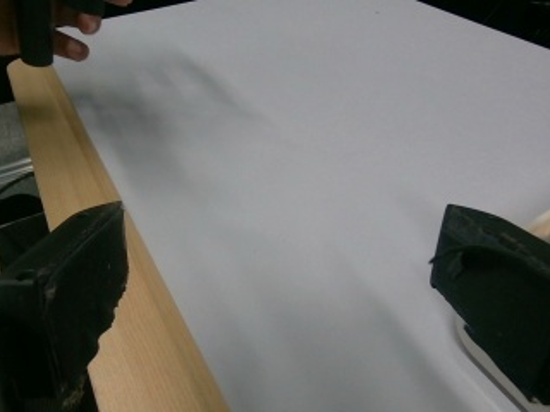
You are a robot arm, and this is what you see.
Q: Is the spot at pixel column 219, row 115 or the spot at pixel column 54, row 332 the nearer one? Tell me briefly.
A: I'd say the spot at pixel column 54, row 332.
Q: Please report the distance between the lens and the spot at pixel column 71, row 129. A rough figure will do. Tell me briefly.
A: Maybe 35 centimeters.
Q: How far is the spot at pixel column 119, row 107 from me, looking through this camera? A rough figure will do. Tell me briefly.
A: 35 centimeters.
